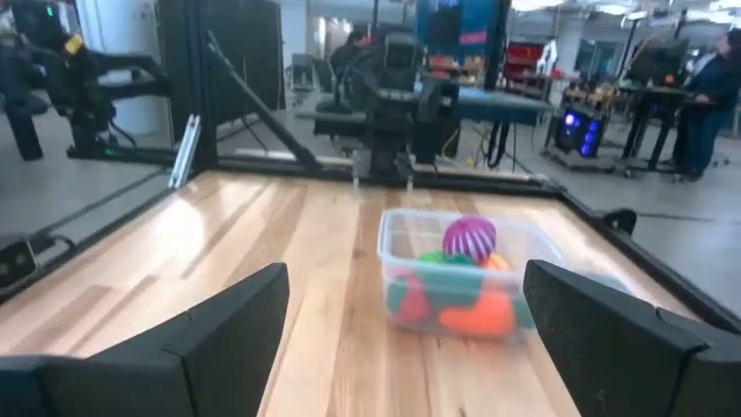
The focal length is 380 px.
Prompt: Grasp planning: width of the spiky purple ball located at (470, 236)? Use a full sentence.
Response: Edge to edge, the spiky purple ball located at (470, 236) spans 0.052 m.

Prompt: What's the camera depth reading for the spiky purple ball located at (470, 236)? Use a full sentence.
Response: From where the picture was taken, the spiky purple ball located at (470, 236) is about 0.374 m away.

